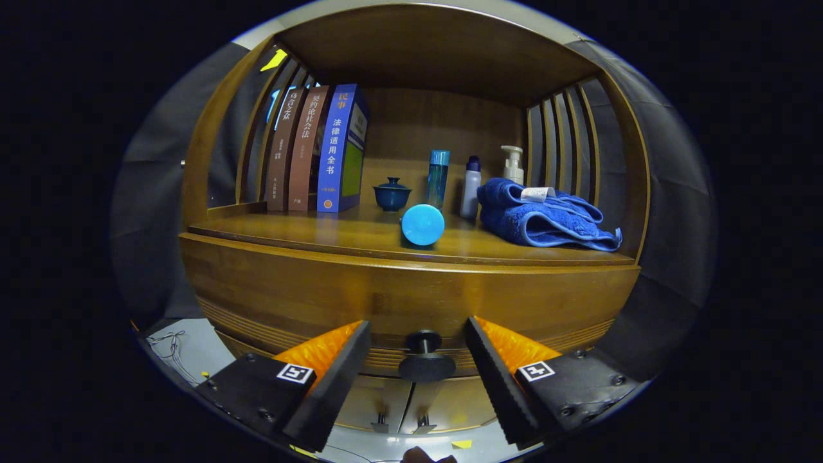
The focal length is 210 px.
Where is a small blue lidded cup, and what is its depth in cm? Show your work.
Location: (391, 194)
Opposite edges: (377, 204), (405, 186)
Span in the image = √((405 − 377)² + (204 − 186)²) = 33 px
Physical span ≈ 6.2 cm
Distance from the camera = focal length × physical span / span in the image = 210 × 6.2 / 33 = 39.5 cm
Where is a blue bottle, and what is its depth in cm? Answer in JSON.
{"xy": [438, 177], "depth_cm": 37.2}
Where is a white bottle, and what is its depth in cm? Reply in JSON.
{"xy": [470, 186], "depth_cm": 36.4}
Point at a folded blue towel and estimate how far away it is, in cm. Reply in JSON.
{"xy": [546, 218], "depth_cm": 17.8}
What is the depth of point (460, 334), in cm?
13.6
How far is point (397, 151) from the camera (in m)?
0.451
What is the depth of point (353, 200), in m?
0.416
